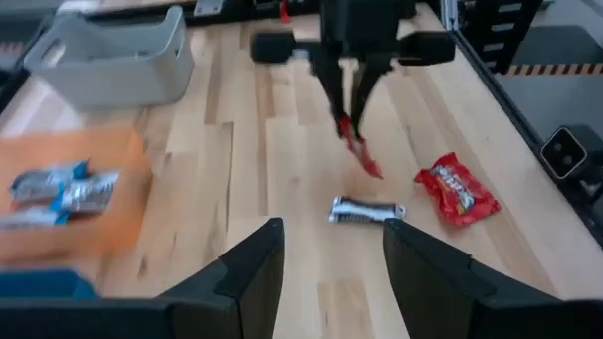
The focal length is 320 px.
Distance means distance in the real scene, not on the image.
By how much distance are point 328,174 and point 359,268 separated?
117 mm

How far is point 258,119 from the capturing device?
0.444 m

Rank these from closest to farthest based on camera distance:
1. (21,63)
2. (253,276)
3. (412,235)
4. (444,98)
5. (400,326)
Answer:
(253,276), (412,235), (400,326), (444,98), (21,63)

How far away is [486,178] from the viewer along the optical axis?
1.169ft

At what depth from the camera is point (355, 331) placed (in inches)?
10.66

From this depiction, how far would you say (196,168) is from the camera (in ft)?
1.304

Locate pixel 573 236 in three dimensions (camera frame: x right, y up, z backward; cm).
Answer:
(26.6, -6.5, -30.8)

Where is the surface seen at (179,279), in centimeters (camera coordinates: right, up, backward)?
(-11.8, -10.7, -31.1)

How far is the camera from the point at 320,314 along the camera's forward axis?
28.1 cm

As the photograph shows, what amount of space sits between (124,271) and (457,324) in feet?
1.108

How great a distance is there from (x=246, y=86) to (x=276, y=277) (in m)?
0.439

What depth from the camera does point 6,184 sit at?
37.3 centimetres

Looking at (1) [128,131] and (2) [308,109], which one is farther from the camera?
(2) [308,109]

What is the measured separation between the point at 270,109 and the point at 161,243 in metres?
0.225

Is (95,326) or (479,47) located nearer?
(95,326)

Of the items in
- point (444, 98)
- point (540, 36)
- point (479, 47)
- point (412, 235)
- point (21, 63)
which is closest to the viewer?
point (412, 235)

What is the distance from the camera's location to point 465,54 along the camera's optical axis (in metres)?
0.504

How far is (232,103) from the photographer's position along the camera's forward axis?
46.9 cm

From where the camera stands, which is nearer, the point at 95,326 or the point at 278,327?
the point at 95,326

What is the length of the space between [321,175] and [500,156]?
8.29 inches

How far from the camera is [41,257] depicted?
33.2cm

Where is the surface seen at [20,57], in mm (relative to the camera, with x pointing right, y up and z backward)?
(-481, 192, -555)

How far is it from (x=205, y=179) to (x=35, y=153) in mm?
194
